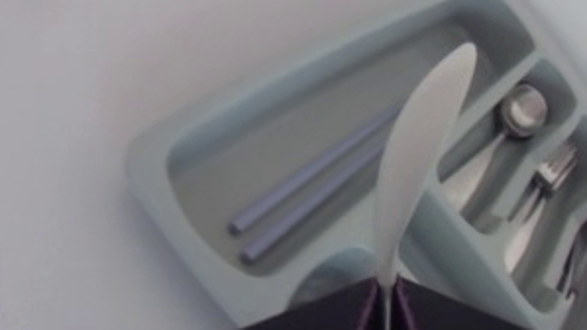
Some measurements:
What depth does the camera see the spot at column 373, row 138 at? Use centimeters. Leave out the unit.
29.0
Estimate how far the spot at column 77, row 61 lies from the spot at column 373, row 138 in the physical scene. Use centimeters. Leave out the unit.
19.1
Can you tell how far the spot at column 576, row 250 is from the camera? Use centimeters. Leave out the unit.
31.8
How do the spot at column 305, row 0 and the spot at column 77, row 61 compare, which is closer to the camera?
spot at column 77, row 61
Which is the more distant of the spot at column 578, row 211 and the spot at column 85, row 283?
spot at column 578, row 211
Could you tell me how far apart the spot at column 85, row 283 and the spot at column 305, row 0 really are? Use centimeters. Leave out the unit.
24.7
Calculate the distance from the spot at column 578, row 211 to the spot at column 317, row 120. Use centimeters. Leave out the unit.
23.1
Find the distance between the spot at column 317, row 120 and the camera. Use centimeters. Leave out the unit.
27.6
